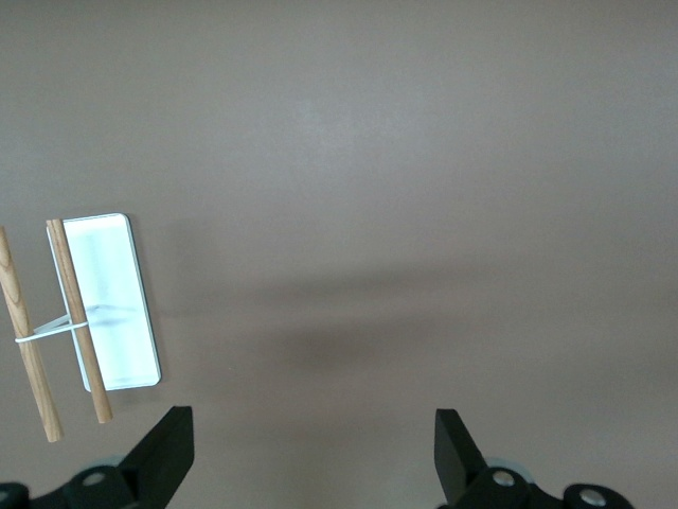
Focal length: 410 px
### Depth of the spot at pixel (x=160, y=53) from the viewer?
0.51 meters

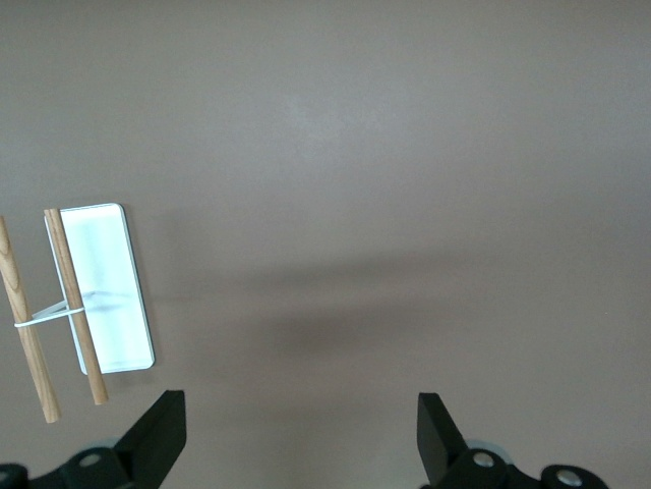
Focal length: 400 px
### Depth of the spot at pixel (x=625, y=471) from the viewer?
0.60 meters

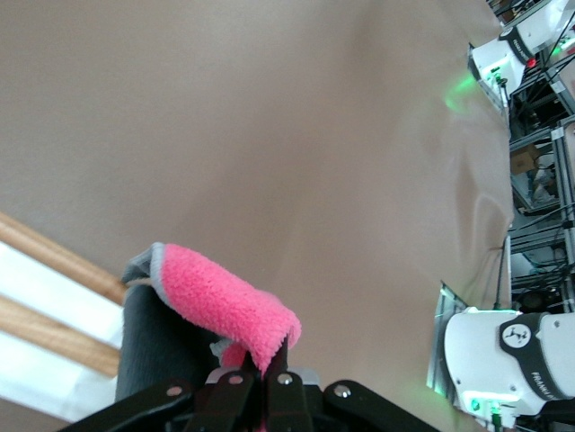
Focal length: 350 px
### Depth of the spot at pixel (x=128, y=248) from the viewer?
0.34 meters

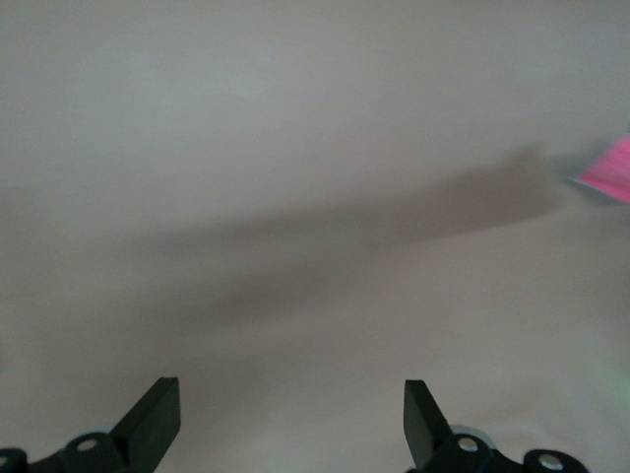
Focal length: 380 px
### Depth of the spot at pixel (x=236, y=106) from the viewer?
0.47 meters

